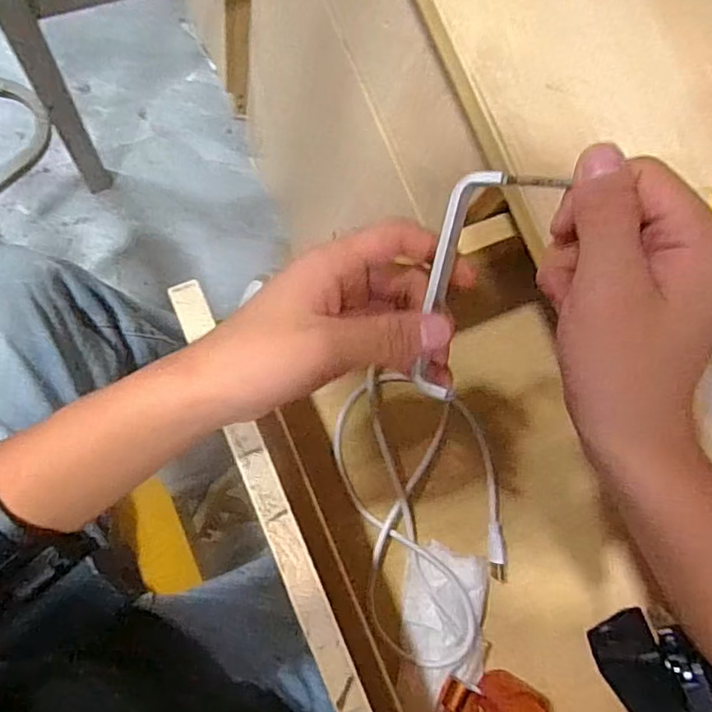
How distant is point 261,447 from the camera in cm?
30.5

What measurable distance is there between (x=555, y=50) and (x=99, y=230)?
854 millimetres

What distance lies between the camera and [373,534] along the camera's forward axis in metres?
0.421

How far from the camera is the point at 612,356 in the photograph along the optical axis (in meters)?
0.222

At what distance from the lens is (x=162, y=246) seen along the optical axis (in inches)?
39.19

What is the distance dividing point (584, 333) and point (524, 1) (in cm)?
23.4

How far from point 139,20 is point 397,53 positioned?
880 mm

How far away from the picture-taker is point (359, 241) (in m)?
0.267

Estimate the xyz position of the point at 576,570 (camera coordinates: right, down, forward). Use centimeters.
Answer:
(16.2, 16.0, 44.6)

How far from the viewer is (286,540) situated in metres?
0.301

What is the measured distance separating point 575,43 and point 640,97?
0.049 m

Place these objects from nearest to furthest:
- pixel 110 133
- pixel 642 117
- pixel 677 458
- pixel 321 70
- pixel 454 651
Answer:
pixel 677 458
pixel 642 117
pixel 454 651
pixel 321 70
pixel 110 133

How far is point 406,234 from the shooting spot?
0.275 metres

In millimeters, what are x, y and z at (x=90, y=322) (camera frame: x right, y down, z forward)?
(-283, -35, 604)

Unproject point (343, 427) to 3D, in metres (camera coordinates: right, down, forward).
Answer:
(-0.011, 0.053, 0.432)

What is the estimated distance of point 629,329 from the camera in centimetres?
21.6

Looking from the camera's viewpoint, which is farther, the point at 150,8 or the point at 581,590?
the point at 150,8

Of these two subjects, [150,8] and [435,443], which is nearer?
[435,443]

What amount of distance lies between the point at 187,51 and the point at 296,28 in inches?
23.41

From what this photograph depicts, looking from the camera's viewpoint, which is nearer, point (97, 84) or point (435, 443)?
point (435, 443)

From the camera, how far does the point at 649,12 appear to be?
0.364m

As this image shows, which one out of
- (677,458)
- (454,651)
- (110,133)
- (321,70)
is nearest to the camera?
(677,458)

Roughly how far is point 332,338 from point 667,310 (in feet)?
0.409
